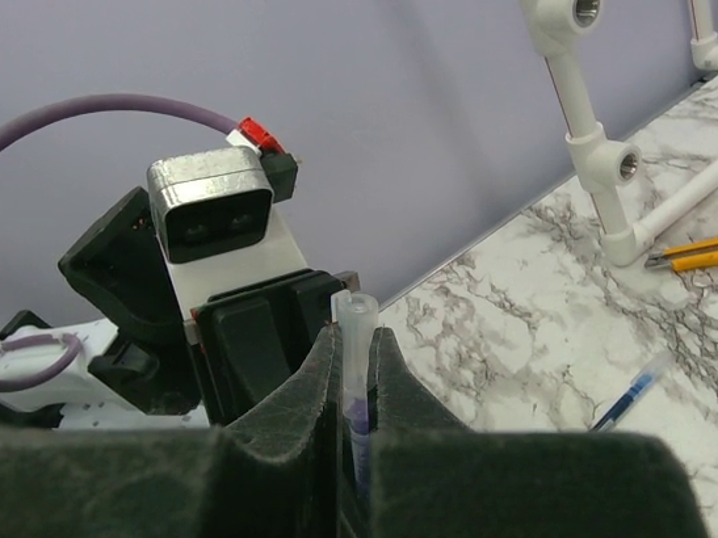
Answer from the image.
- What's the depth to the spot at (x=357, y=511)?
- 180 millimeters
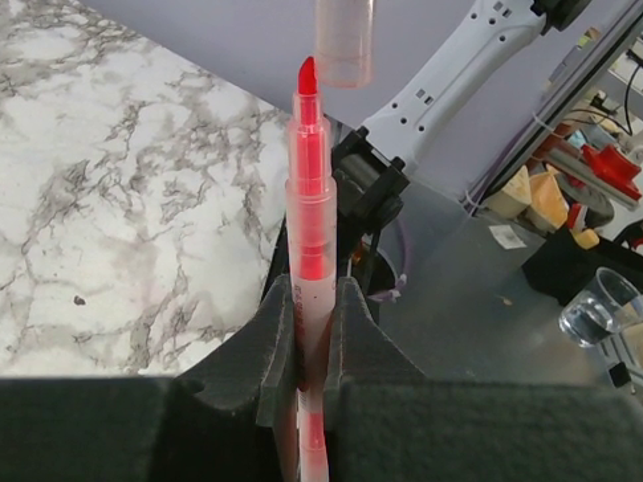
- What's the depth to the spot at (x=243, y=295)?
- 500 millimeters
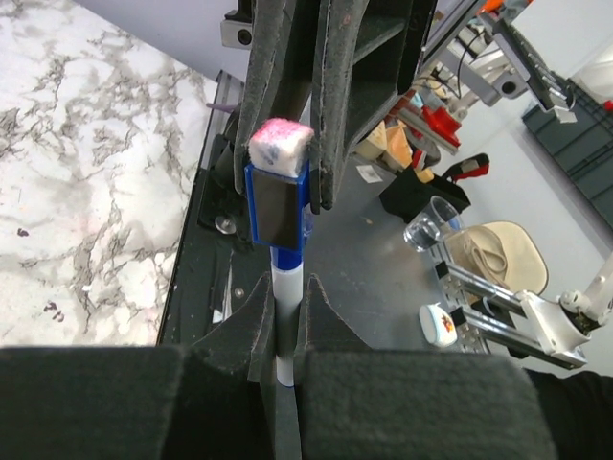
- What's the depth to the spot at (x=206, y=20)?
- 662 millimeters
